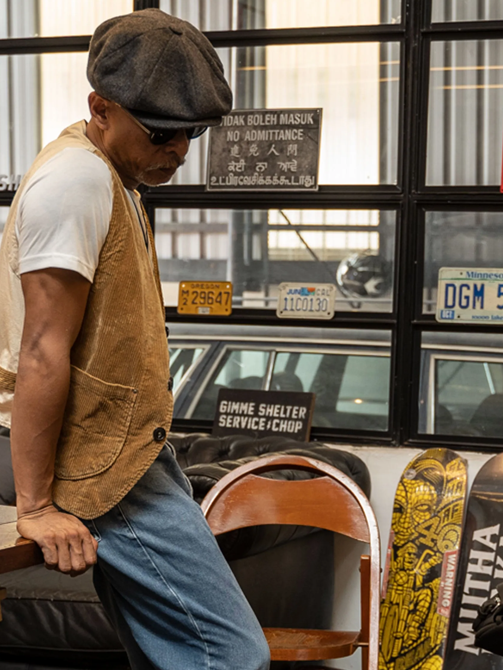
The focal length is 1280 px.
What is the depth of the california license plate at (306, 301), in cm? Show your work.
Edge pixels: (277, 300), (335, 301)
Real span: about 19.5 cm
Span in pixels = sqrt((335 - 277)^2 + (301 - 300)^2) = 58 px
Distance from the camera = focal length * real span / span in pixels = 1280 * 19.5 / 58 = 430.3 cm
